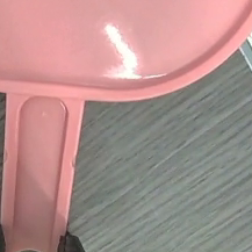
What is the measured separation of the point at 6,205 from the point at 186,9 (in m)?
0.075

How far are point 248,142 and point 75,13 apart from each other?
7.0cm

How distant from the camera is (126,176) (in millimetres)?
149

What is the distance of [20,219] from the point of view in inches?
5.47

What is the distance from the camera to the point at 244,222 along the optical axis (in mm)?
161

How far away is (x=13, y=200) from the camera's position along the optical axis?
0.446ft

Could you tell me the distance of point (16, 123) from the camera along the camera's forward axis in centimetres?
13.1

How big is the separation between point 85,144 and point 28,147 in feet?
0.062

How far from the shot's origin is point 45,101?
0.131 meters

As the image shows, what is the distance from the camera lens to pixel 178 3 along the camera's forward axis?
0.126 m

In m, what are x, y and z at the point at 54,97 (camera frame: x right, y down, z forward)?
(-0.020, -0.008, 0.126)

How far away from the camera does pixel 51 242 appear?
0.143 metres

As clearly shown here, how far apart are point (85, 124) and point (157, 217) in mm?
41

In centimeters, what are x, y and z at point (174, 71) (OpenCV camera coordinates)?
(1.3, -1.4, 13.1)

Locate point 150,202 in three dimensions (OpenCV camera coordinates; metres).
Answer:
(0.008, 0.025, 0.152)

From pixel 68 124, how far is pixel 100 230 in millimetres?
41

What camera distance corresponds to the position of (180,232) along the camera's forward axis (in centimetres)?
15.7

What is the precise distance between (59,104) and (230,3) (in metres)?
0.052
